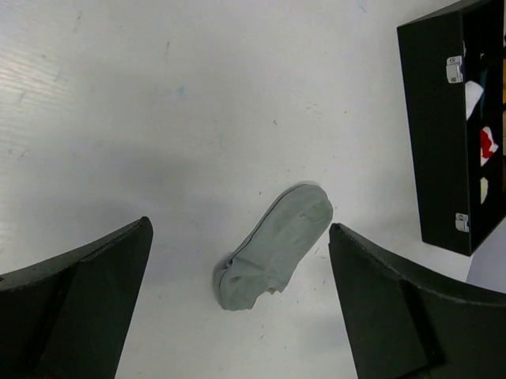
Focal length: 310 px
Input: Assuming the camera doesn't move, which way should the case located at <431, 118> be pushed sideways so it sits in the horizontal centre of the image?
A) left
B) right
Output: A)
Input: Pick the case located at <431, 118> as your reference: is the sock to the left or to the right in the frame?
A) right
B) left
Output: B)
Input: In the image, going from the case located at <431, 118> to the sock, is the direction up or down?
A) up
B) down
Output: B)
